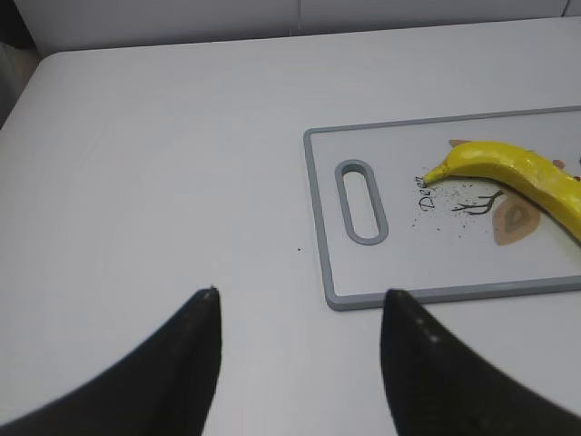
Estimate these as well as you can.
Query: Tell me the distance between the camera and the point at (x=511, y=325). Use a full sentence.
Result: In this image, the depth of the point at (x=511, y=325) is roughly 36.2 cm.
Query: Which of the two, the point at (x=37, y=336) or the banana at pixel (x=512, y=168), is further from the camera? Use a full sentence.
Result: Of the point at (x=37, y=336) and the banana at pixel (x=512, y=168), the one with the larger depth is the banana at pixel (x=512, y=168).
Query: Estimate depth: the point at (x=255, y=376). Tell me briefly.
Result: The point at (x=255, y=376) sits 34.2 cm from the camera.
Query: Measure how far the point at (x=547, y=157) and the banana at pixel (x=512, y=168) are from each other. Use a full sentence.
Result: A straight line from the point at (x=547, y=157) to the banana at pixel (x=512, y=168) would be 7.7 cm long.
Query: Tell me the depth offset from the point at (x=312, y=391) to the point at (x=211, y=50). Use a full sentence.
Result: Along the depth axis, the point at (x=211, y=50) lies beyond the point at (x=312, y=391) by 31.1 cm.
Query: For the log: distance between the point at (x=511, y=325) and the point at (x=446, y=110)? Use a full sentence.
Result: The distance from the point at (x=511, y=325) to the point at (x=446, y=110) is 27.4 cm.
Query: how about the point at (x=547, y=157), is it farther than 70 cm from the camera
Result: No.
